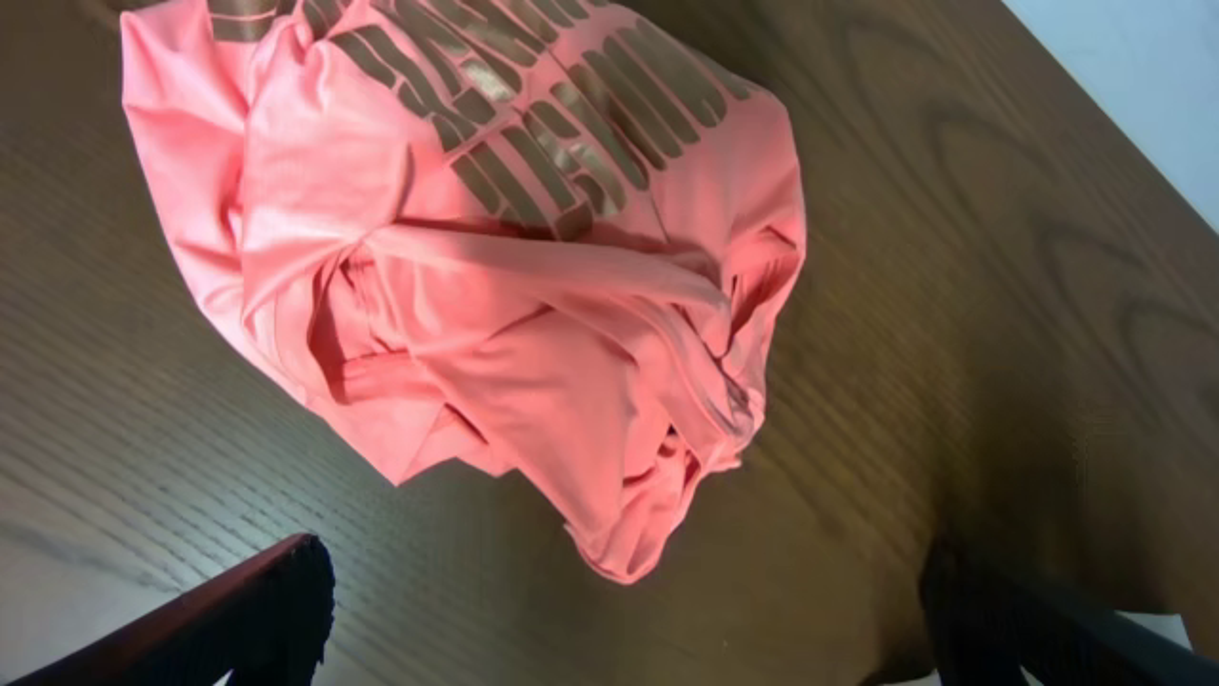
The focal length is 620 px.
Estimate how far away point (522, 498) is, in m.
0.31
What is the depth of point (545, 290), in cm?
27.8
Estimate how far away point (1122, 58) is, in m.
0.39
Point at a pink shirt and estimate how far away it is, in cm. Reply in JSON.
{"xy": [477, 183], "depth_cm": 26.4}
